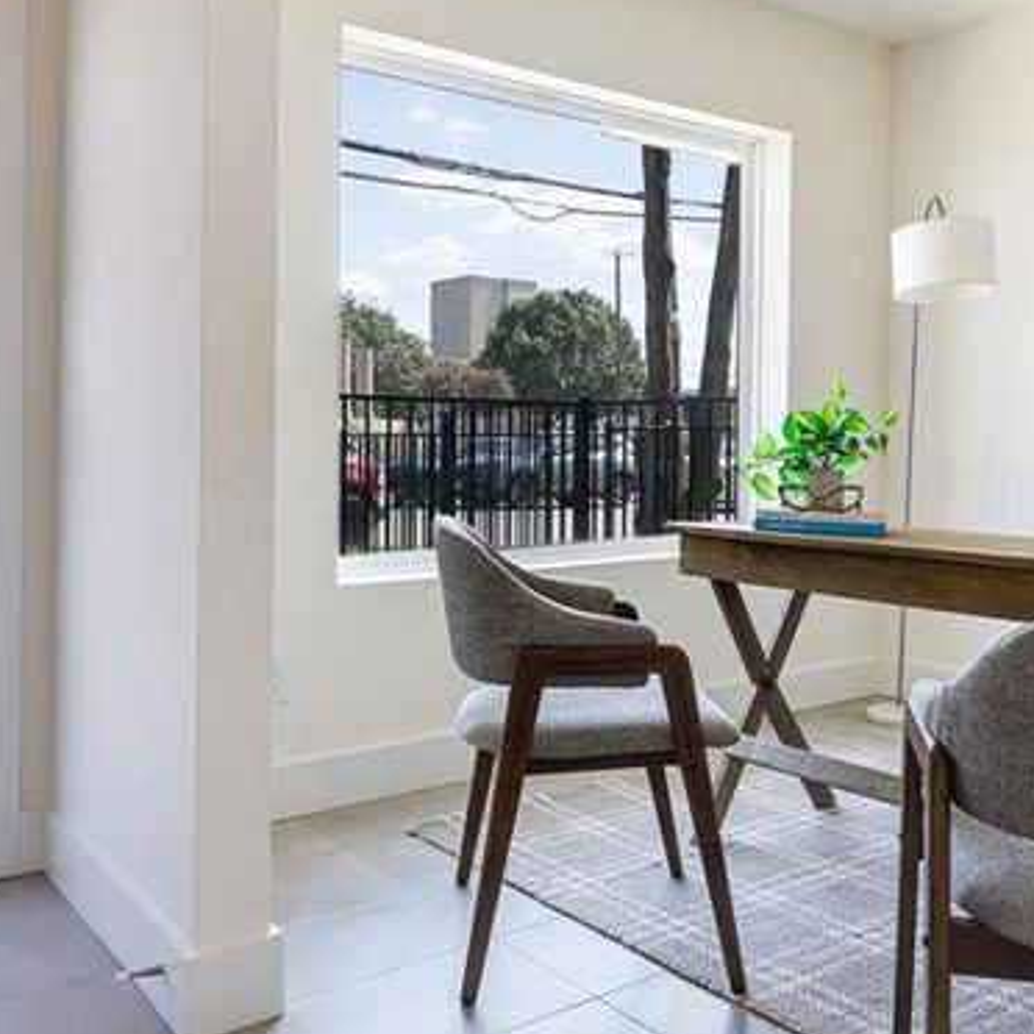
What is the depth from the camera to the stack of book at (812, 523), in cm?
288.9
